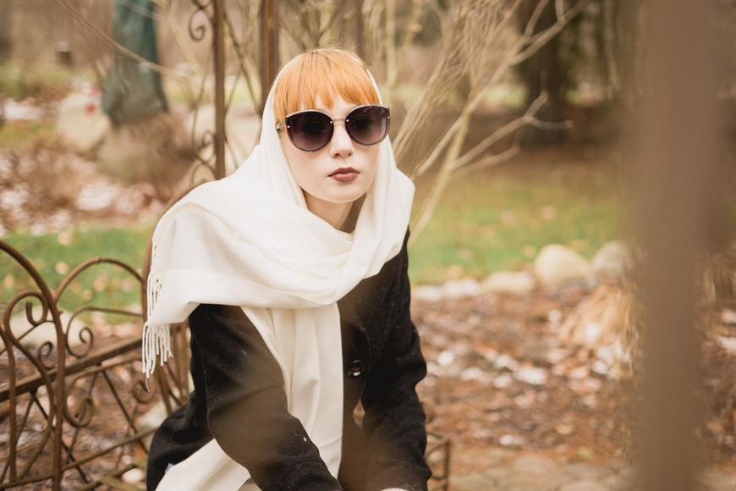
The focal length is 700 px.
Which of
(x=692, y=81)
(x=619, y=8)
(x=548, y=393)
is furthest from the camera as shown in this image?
(x=548, y=393)

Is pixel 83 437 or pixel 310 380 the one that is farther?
pixel 83 437

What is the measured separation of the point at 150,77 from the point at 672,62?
8.32m

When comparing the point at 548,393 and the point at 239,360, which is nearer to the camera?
the point at 239,360

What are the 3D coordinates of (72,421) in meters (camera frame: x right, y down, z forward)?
(-0.92, 0.55, 2.20)

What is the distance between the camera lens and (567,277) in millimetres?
6453

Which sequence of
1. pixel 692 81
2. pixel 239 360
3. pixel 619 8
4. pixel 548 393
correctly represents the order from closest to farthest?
pixel 692 81 → pixel 619 8 → pixel 239 360 → pixel 548 393

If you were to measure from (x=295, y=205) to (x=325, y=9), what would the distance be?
72.1 inches

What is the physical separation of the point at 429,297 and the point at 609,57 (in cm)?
546

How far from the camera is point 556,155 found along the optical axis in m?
12.6

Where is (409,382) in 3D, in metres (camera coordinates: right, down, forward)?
(0.11, 0.37, 1.93)

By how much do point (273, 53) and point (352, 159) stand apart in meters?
0.80

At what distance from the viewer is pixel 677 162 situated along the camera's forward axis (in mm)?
440

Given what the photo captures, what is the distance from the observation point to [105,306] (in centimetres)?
563

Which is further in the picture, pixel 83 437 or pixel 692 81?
pixel 83 437

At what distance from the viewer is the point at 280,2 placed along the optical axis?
2914 mm

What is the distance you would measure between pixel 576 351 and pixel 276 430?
11.7 ft

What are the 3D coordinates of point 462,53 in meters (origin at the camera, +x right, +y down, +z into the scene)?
(0.39, -0.79, 2.89)

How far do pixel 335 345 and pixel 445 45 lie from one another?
64.6 inches

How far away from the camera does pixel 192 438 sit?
183 cm

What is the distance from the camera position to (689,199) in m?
0.44

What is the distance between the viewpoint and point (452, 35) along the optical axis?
285 cm

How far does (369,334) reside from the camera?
1.80 m
